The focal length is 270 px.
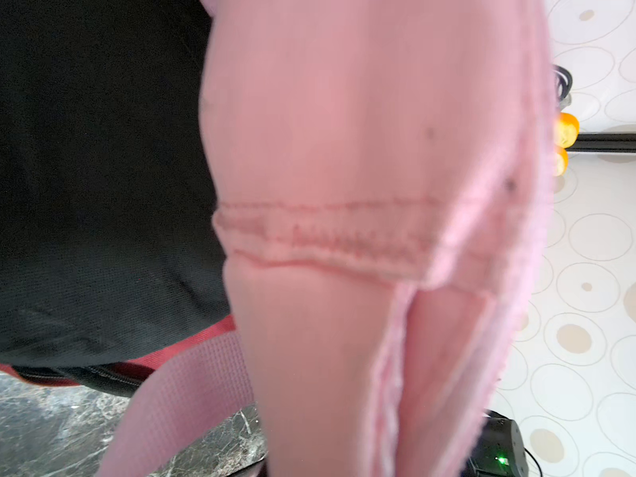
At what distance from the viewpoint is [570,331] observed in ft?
1.922

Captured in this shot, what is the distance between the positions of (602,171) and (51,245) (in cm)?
95.1

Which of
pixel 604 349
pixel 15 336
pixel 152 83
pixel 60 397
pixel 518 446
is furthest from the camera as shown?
pixel 604 349

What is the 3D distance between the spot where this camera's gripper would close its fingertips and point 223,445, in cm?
29.2

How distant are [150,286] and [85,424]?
144mm

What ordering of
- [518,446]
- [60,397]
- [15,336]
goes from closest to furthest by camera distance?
[15,336] < [60,397] < [518,446]

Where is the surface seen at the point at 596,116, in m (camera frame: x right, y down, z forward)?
(0.625, -0.257, 0.571)

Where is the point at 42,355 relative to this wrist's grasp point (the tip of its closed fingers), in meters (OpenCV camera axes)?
(-0.130, 0.000, 0.032)

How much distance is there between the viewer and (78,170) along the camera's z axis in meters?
0.128

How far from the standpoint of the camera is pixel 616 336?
541mm

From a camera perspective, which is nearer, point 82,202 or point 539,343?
point 82,202

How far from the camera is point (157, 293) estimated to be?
16.0cm

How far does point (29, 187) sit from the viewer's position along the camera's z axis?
11.5 cm

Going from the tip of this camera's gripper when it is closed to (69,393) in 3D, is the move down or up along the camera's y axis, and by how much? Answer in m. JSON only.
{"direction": "down", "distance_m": 0.055}

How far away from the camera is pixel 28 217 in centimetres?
11.5

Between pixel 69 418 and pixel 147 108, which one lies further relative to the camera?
pixel 69 418

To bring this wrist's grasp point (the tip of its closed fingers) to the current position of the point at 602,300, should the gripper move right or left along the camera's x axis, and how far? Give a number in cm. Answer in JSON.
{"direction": "right", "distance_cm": 62.8}

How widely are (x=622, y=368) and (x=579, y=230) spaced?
0.285m

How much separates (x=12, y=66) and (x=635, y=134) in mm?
965

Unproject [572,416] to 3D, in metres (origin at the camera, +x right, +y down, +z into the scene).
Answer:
(0.553, 0.362, 0.555)

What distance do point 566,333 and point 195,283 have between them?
31.13 inches

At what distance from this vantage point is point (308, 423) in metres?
0.068

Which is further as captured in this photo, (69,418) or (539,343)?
(539,343)

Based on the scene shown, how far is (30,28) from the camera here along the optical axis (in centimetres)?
11.0

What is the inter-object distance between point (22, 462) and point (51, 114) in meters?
0.221

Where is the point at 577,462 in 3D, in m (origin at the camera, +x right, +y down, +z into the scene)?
(0.546, 0.440, 0.537)

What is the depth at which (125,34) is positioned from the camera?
0.441 ft
